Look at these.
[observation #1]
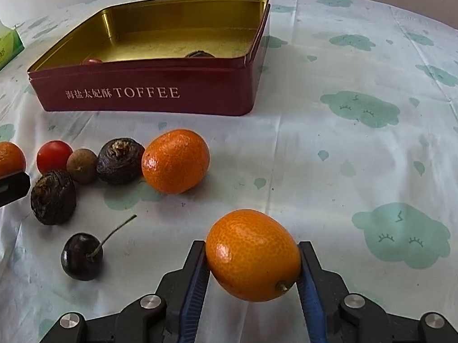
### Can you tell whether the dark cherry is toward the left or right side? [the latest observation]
Left.

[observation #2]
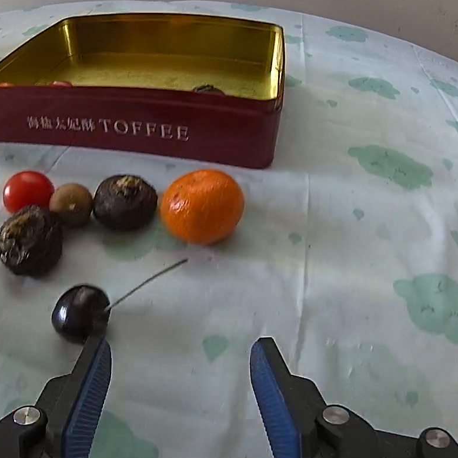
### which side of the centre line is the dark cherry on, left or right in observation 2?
Left.

